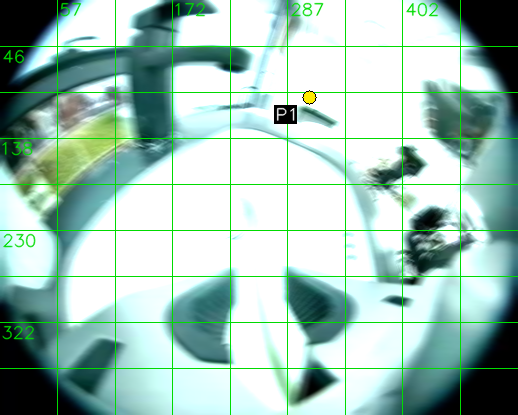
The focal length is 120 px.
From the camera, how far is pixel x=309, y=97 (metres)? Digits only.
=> 3.00
